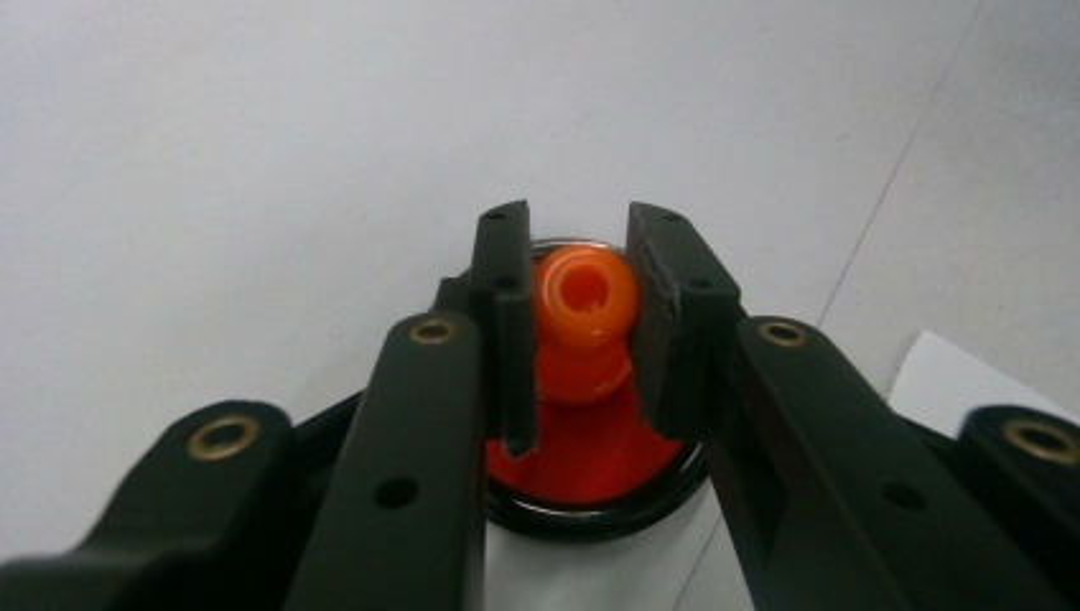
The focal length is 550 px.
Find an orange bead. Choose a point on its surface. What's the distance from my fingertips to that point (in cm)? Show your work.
Where the fingertips would meet: pixel (564, 281), depth ≈ 10.8 cm
Orange bead: pixel (587, 286), depth ≈ 10.1 cm
Ahead = object depth - fingertip depth = 10.1 - 10.8 = -0.7 cm
Right of the fingertips ≈ 0.4 cm
Down from the fingertips ≈ 0.1 cm
Total distance = √(ahead² + right² + down²) = √((-0.7)² + 0.4² + 0.1²) = 0.8 cm
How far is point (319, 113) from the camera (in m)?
0.170
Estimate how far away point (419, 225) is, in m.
0.150
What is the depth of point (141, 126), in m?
0.166
